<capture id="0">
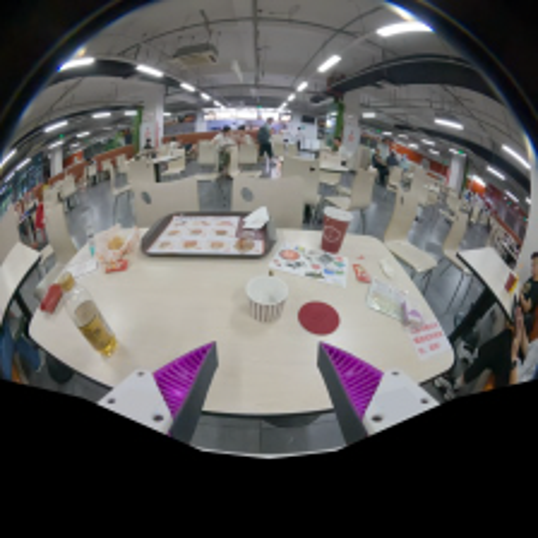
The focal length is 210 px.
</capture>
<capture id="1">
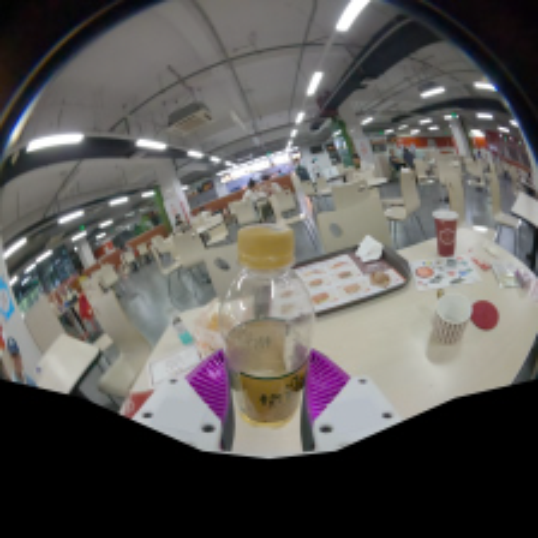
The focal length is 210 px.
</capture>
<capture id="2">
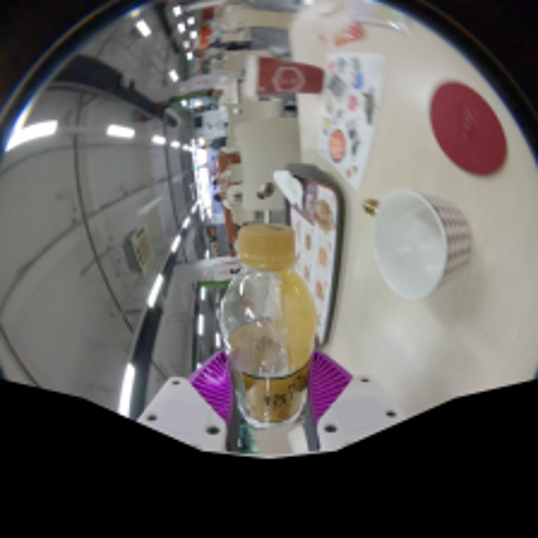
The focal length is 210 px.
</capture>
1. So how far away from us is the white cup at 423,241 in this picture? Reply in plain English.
The white cup at 423,241 is at a depth of 15.4 centimeters.
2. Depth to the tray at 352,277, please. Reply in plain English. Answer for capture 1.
The depth of the tray at 352,277 is 54.7 centimeters.
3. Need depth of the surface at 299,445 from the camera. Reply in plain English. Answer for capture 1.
The estimated depth of the surface at 299,445 from the camera is 20.6 centimeters.
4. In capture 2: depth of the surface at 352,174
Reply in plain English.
From the look of it, the surface at 352,174 is 26.4 centimeters from the camera.
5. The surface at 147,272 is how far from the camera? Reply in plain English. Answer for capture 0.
The picture puts the surface at 147,272 at a depth of 49.2 centimeters.
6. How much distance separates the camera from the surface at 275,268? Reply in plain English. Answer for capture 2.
Looking through the camera, the surface at 275,268 is about 9.0 centimeters away.
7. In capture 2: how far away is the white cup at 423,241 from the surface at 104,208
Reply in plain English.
The surface at 104,208 and the white cup at 423,241 sit about 467.8 centimeters from each other.
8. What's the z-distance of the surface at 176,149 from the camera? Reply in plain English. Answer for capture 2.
From the look of it, the surface at 176,149 is 628.9 centimeters from the camera.
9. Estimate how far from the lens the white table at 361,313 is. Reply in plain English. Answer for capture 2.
Seen from the camera, the white table at 361,313 lies at a depth of 30.4 centimeters.
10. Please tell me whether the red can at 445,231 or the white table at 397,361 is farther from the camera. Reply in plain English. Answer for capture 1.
Depth comparison of the red can at 445,231 and the white table at 397,361: the farther is the red can.
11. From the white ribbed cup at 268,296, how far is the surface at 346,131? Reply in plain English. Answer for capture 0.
The estimated distance from the surface at 346,131 to the white ribbed cup at 268,296 is 678.2 centimeters.
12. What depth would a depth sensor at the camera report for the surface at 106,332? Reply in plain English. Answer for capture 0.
Along the camera's viewing axis, the surface at 106,332 is 27.6 centimeters out.
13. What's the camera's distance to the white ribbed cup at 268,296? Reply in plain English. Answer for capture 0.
The z-distance from the camera to the white ribbed cup at 268,296 is 44.3 centimeters.
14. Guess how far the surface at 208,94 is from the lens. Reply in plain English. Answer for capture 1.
The camera depth at the surface at 208,94 is 309.5 centimeters.
